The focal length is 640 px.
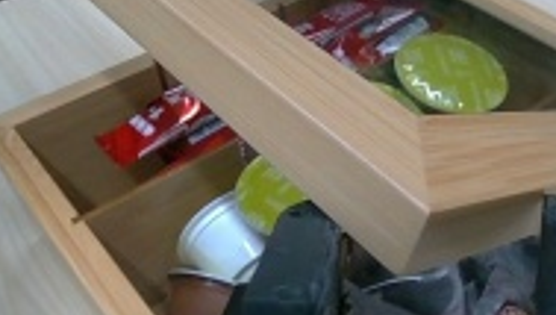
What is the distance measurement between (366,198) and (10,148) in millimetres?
221

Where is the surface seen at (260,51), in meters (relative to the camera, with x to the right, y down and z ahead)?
(-0.003, -0.019, 0.122)

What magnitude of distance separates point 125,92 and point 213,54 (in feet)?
0.654

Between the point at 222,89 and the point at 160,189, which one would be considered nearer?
the point at 222,89

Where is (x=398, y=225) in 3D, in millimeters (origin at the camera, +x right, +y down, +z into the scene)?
(17, 9, 88)

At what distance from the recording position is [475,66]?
29.0 centimetres

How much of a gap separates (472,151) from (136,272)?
194 millimetres

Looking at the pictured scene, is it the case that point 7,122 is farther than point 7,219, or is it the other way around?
point 7,219

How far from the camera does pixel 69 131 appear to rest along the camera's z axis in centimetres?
30.3

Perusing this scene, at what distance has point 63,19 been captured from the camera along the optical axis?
0.495 metres

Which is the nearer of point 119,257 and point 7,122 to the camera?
point 119,257

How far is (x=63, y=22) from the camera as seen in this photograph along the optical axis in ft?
1.609

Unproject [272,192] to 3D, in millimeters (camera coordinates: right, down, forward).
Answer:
(-1, 13, 234)

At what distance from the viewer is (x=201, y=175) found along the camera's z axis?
264 mm

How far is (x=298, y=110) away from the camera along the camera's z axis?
9.9 centimetres

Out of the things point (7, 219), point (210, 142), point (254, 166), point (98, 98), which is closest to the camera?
point (254, 166)

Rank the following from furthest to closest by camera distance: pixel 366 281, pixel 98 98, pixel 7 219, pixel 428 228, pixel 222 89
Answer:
1. pixel 7 219
2. pixel 98 98
3. pixel 366 281
4. pixel 222 89
5. pixel 428 228

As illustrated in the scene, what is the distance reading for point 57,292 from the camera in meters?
0.316

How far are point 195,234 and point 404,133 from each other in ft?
0.566

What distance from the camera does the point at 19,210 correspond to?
1.177 feet

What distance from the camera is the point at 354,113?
0.104 m

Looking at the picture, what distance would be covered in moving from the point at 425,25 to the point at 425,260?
0.241m

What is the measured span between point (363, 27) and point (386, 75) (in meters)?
0.033
